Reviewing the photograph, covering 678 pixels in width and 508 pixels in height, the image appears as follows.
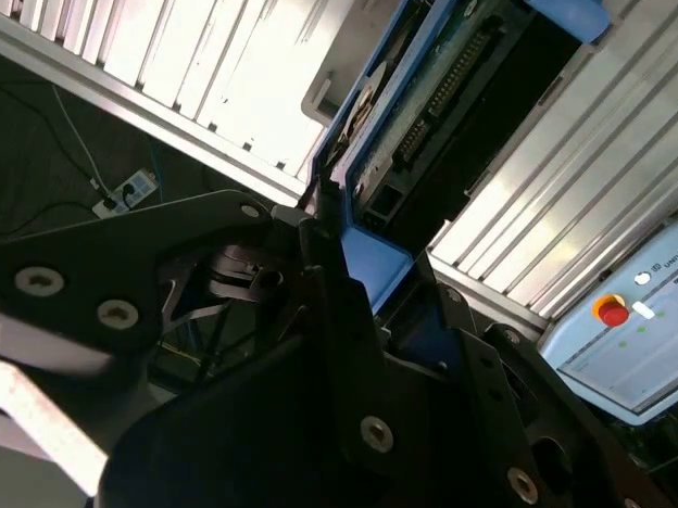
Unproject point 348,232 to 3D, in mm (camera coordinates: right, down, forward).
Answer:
(2, -6, 116)

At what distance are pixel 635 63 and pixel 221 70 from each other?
1.310 feet

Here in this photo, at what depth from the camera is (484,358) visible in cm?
9.5

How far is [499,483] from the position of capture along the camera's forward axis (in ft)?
0.214

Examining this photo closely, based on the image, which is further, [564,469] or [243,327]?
[243,327]

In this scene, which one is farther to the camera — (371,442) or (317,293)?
(317,293)

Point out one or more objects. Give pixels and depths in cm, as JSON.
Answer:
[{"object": "red button", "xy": [612, 310], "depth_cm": 49.3}, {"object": "disk", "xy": [457, 91], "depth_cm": 10.5}]

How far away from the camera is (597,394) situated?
58.5cm

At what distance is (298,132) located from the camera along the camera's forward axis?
44.9 centimetres

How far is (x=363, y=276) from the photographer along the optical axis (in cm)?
12.1

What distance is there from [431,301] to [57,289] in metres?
0.090

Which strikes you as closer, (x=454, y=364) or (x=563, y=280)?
(x=454, y=364)

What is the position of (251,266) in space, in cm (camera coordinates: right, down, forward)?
(-2.2, 0.3, 10.8)

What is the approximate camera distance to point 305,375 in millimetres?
78

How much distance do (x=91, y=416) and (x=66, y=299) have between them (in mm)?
17

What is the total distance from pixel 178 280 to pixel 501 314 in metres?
0.534

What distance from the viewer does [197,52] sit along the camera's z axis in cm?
41.0

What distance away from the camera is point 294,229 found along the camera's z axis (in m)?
0.116
